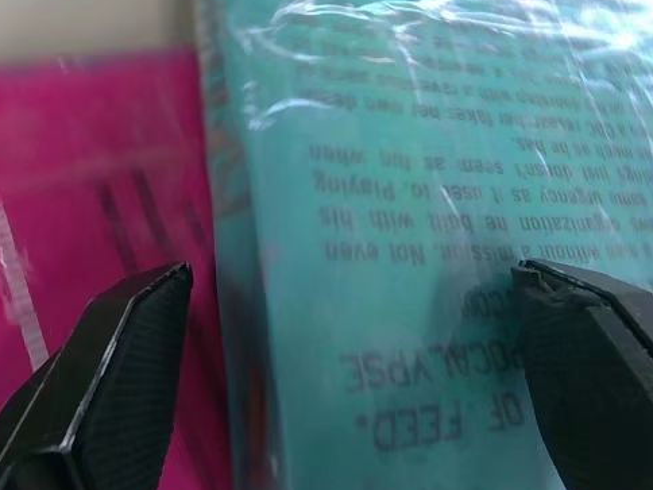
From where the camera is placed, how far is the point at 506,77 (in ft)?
0.407

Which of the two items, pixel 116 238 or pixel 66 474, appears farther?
pixel 116 238

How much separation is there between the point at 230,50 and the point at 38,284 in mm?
59

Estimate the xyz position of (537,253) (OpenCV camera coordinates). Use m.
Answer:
(0.042, 0.002, 0.108)

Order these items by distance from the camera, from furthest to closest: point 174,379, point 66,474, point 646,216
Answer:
point 646,216 → point 174,379 → point 66,474

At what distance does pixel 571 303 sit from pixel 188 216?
0.076 metres

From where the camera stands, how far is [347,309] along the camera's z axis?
0.090m

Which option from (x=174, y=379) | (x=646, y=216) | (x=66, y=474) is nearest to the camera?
(x=66, y=474)

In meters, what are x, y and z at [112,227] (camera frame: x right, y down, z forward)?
(-0.045, -0.004, 0.109)

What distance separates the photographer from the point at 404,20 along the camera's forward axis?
0.388 feet

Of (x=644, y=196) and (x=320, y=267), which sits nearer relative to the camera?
(x=320, y=267)

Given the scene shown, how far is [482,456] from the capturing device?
0.297 ft

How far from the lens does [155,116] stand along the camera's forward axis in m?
0.119

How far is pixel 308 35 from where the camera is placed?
0.106 metres

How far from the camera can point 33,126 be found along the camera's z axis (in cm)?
10.9

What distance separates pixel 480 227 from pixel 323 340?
4.1 cm

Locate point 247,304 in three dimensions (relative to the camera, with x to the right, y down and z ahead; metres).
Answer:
(-0.014, 0.010, 0.091)

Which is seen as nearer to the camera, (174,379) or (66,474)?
(66,474)

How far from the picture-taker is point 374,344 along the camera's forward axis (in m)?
0.089

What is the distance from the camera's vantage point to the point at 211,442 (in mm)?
100

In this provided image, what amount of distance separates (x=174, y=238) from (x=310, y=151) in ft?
0.121

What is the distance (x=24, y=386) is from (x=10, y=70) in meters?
0.080

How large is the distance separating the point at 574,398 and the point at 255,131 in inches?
2.65
